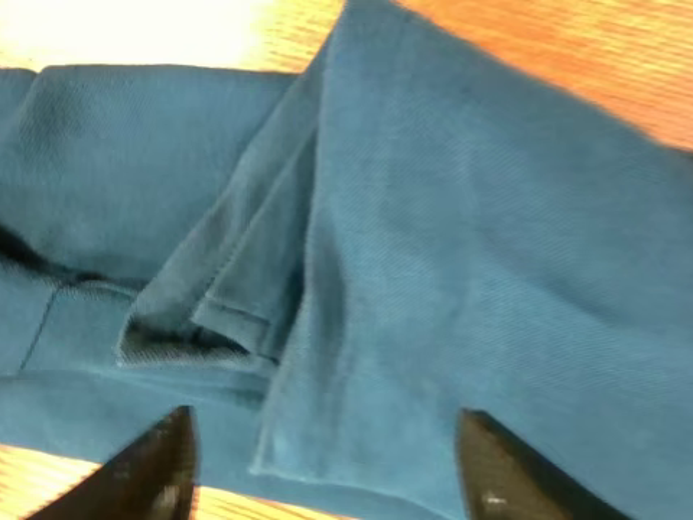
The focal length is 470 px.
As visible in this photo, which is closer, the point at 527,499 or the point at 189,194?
the point at 527,499

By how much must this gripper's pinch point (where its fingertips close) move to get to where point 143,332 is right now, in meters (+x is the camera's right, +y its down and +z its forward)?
(-0.069, -0.009, 0.068)

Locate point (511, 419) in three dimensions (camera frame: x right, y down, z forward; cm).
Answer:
(5.8, 5.6, 16.5)

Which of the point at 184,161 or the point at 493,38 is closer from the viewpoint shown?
the point at 493,38

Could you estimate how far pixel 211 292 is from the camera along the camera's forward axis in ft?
0.527

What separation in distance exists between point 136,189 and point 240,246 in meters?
0.052

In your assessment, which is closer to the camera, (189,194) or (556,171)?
(556,171)

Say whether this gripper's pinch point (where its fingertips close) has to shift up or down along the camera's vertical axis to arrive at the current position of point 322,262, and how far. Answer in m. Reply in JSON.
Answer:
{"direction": "up", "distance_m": 0.034}

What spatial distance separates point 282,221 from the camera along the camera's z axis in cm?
16.0

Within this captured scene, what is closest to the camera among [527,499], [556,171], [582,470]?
[527,499]

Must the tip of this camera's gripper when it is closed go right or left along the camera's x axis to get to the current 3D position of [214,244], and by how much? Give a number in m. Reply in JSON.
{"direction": "left", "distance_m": 0.045}

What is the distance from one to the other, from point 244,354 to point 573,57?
0.488 ft

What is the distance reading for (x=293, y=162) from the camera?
15.7cm

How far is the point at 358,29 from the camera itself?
0.136 metres

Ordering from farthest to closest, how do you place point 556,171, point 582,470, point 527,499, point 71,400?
point 71,400 → point 582,470 → point 556,171 → point 527,499

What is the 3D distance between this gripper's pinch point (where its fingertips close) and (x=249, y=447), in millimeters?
129

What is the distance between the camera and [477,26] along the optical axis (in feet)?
0.491

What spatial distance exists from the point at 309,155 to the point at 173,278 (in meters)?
0.064

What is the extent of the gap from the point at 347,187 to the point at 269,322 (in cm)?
5.8

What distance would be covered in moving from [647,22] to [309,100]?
0.106 m

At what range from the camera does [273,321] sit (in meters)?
0.168

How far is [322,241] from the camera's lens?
150mm

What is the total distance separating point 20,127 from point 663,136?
0.222 m

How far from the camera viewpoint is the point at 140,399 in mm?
215

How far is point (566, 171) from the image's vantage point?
0.138 meters

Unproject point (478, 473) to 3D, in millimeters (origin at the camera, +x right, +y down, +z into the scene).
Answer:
(23, 38, 83)

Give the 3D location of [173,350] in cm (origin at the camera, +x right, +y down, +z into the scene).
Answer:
(-6.1, 3.2, 16.4)
